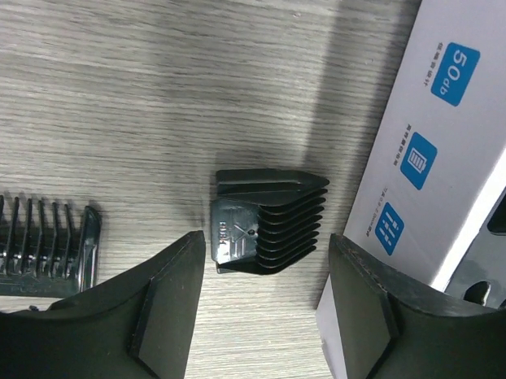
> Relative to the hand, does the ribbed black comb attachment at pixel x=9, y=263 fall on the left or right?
Left.
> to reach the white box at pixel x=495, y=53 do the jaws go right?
Yes.
